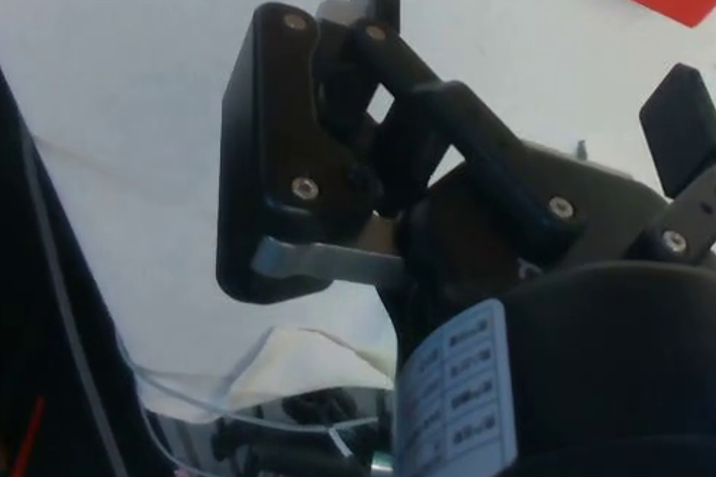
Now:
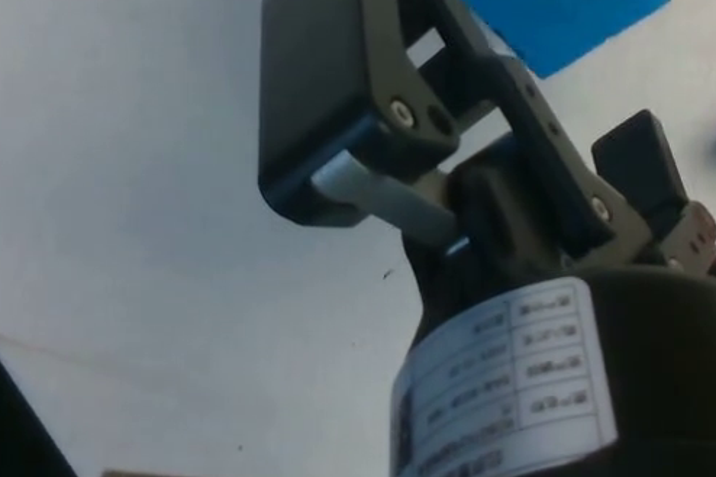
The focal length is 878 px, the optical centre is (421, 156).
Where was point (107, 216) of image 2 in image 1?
[144, 27]
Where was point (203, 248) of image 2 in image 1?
[218, 58]
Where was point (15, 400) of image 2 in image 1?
[56, 213]
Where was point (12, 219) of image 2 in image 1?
[69, 30]
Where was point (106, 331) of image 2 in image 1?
[137, 140]
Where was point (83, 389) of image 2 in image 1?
[114, 200]
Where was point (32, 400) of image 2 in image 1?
[70, 213]
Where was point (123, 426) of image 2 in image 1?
[145, 239]
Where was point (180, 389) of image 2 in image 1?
[194, 199]
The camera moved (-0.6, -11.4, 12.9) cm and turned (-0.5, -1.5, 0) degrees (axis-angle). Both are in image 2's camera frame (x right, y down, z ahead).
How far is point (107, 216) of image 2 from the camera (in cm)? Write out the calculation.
Match in image 1: (144, 27)
Lens distortion: small
With the camera's turn undone = (144, 27) rotated by (0.5, 1.5, 0) degrees = (169, 20)
Parallax in y = 20 - 216 = -196 px
Pixels from centre = 20 - 156 = -136 px
Depth = (focal length * move down - pixels from centre * move ahead) / parallax = (878 * (-11.4) - (-136) * 12.9) / (-196) = (-10009.2 - (-1754.4)) / (-196) = -8254.8 / (-196) = 42.1 cm
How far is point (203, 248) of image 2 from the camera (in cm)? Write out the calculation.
Match in image 1: (218, 58)
Lens distortion: small
With the camera's turn undone = (218, 58) rotated by (0.5, 1.5, 0) degrees = (242, 51)
Parallax in y = 51 - 248 = -197 px
Pixels from centre = 51 - 156 = -105 px
Depth = (focal length * move down - pixels from centre * move ahead) / parallax = (878 * (-11.4) - (-105) * 12.9) / (-197) = (-10009.2 - (-1354.5)) / (-197) = -8654.7 / (-197) = 43.9 cm
